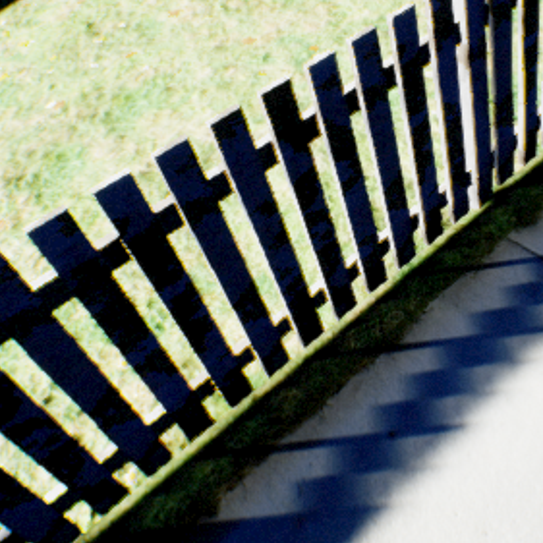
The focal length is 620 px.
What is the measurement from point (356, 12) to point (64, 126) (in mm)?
2444

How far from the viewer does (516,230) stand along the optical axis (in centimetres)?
283

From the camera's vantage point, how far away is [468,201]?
2990 mm

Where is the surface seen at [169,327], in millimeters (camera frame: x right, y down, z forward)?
(-469, 252, 3224)

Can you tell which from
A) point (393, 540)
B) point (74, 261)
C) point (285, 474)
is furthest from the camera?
point (285, 474)

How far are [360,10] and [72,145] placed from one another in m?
2.48

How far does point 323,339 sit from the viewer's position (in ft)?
9.38

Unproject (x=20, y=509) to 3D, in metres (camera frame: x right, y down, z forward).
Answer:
(-0.79, 0.76, 2.34)

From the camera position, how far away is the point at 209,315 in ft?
7.77

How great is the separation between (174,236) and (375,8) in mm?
2705

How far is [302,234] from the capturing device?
3.38 meters

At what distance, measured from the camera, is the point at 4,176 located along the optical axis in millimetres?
4559

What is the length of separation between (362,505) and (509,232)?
1403mm

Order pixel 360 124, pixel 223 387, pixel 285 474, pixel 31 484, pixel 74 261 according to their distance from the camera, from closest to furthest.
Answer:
pixel 74 261 < pixel 285 474 < pixel 223 387 < pixel 31 484 < pixel 360 124

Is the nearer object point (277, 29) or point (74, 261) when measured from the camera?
point (74, 261)

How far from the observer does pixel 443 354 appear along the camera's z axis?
2.54 metres

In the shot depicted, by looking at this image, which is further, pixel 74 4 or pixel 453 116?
pixel 74 4

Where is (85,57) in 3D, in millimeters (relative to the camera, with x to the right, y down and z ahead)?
(-1570, -1892, 5553)

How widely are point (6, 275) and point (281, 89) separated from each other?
0.96m

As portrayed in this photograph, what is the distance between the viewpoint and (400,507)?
2227 millimetres

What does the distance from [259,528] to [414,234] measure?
1.54m

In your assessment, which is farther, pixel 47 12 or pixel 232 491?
pixel 47 12

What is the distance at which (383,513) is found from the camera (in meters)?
2.24
